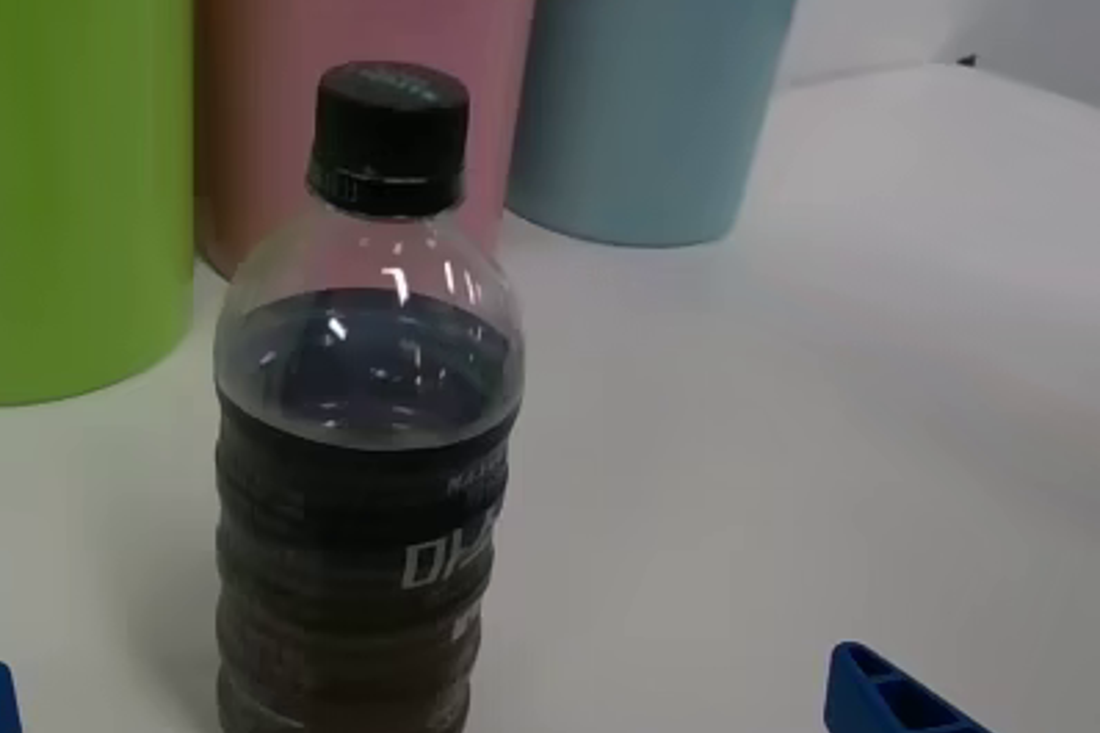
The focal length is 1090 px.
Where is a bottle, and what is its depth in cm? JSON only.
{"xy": [368, 388], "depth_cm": 21.3}
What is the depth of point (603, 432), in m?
0.43
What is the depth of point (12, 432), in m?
0.40
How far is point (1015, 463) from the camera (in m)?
0.43
